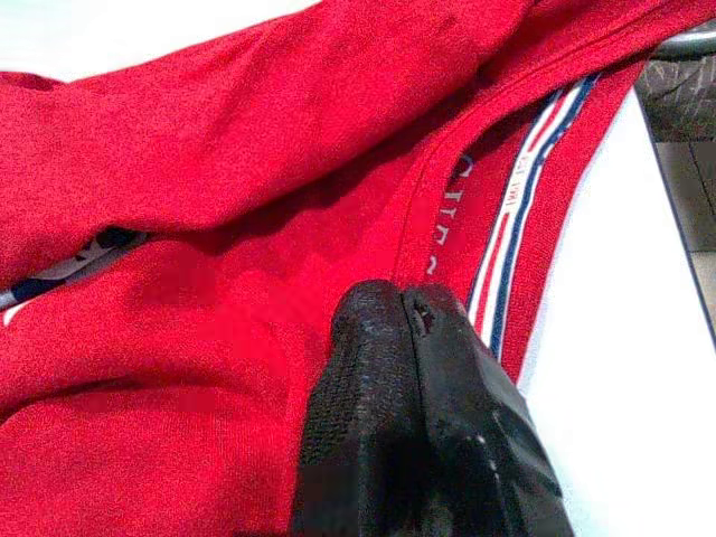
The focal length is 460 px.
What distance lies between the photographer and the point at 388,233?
0.380 feet

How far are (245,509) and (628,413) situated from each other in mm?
81

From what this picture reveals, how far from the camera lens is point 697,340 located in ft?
0.33

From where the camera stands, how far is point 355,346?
6.8 centimetres

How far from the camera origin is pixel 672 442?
0.09 metres

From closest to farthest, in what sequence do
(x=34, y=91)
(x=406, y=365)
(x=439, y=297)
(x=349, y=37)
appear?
(x=406, y=365) → (x=439, y=297) → (x=349, y=37) → (x=34, y=91)

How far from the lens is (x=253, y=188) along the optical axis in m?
0.12

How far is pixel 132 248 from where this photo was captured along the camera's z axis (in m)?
0.12

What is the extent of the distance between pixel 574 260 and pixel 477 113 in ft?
0.15

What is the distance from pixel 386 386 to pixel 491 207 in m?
0.07

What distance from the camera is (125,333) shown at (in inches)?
4.06

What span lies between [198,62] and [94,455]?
126mm

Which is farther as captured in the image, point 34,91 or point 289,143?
point 34,91

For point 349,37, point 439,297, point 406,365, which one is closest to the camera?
point 406,365

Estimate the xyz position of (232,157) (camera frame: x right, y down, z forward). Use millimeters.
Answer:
(-35, -30, 120)

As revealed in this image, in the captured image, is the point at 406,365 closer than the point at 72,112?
Yes

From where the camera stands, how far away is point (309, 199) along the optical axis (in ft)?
0.43

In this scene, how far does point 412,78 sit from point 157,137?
3.01 inches

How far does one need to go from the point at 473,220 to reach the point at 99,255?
0.10 metres

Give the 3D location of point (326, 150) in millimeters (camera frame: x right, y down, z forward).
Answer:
(-9, -31, 116)

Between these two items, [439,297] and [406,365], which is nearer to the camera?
[406,365]

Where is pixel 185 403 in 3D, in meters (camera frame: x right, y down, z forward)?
(-0.039, 0.030, 0.099)

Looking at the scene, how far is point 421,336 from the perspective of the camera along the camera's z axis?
0.07 meters
